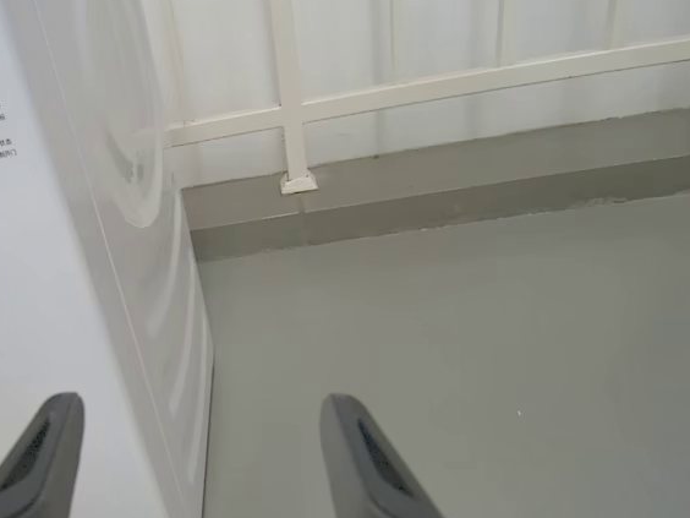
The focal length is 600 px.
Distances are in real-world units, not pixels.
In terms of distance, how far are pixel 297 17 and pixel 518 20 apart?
388mm

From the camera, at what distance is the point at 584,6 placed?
1258 mm

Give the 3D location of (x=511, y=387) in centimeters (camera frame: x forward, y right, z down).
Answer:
(79.1, 19.8, 15.9)

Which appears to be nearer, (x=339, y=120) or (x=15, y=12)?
(x=15, y=12)

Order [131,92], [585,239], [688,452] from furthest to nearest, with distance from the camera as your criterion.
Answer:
1. [585,239]
2. [688,452]
3. [131,92]

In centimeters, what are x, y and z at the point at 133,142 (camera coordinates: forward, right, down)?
(53.1, -18.6, -10.6)

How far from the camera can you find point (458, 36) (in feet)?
4.098

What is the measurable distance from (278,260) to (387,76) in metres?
0.404

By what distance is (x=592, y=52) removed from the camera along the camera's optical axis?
129.7 centimetres

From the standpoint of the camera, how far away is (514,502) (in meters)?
0.631

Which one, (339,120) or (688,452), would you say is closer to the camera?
(688,452)

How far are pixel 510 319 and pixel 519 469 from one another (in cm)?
29.1

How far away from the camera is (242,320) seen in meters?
0.977

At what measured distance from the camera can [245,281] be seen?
110.7cm

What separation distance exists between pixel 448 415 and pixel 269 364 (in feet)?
0.839

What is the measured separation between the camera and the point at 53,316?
0.361 meters

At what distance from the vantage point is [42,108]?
0.320 meters

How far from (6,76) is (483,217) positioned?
3.325 ft

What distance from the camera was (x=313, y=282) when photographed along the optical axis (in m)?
1.074

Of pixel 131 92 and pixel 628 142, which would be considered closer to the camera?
pixel 131 92

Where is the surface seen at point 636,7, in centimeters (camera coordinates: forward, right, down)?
(127.8, 48.9, -42.6)

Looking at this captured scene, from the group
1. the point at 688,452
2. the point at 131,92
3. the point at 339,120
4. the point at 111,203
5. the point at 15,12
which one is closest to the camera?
the point at 15,12

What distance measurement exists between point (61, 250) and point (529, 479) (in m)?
0.532
